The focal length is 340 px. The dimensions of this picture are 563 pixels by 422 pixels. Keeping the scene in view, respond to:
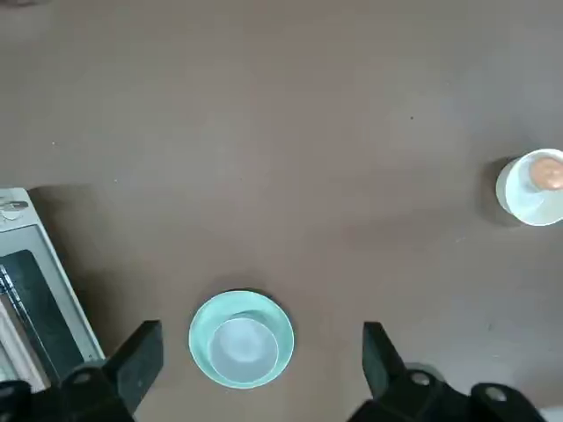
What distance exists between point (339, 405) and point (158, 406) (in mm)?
343

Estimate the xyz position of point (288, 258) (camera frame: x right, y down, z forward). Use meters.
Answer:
(0.010, 0.075, 0.597)

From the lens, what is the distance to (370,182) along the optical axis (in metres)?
0.57

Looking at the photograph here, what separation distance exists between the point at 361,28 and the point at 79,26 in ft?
1.50

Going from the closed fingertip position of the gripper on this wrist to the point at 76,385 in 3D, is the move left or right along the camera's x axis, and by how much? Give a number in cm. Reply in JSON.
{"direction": "left", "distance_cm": 4.9}

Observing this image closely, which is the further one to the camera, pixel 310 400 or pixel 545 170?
pixel 310 400

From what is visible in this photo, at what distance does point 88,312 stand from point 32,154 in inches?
11.61

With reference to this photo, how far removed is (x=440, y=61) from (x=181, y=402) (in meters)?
0.75

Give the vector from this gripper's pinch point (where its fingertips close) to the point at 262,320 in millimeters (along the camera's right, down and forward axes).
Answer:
(-27, 130, 435)

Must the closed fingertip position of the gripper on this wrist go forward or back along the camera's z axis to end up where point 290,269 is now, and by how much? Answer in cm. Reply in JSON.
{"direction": "forward", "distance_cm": 44.3}

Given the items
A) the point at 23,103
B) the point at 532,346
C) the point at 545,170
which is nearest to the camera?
the point at 545,170

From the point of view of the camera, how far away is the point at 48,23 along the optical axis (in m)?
0.55

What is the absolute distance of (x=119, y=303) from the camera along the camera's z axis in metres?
0.61

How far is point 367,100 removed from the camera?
21.92 inches

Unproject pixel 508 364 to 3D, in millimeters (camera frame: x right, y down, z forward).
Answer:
(410, 270, 614)

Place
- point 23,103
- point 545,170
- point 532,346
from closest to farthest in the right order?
point 545,170 → point 23,103 → point 532,346

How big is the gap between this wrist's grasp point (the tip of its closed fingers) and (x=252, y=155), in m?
0.45

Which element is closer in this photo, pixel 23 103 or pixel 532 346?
pixel 23 103

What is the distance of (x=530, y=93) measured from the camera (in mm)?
549

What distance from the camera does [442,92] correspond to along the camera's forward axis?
552 mm

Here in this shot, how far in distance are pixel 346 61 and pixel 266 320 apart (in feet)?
1.49

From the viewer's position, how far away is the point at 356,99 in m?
0.56

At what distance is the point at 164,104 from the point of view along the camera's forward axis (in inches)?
22.23

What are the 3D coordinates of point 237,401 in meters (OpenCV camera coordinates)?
(-0.085, 0.349, 0.637)

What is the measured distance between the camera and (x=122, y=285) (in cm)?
61.0

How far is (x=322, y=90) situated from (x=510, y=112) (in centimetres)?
31.1

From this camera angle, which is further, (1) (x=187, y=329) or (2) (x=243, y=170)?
(1) (x=187, y=329)
